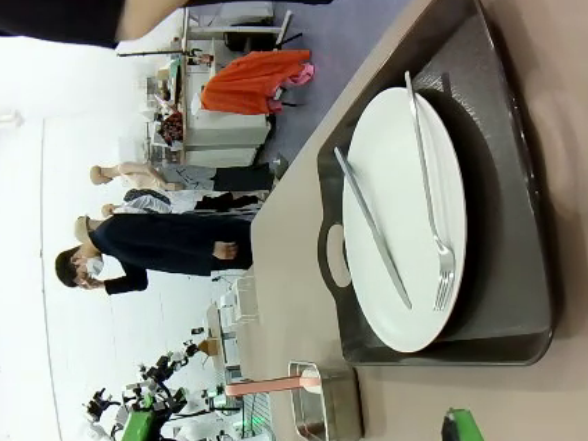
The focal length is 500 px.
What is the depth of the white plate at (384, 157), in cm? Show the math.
Real span ≈ 25.5 cm
Opposite edges: (404, 89), (404, 351)
Apparent span = 351 - 89 = 262 px
Distance = focal length · real span / apparent span = 500 · 25.5 / 262 = 48.7 cm
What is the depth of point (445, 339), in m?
0.46
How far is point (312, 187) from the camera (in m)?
0.81
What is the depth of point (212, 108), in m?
3.19
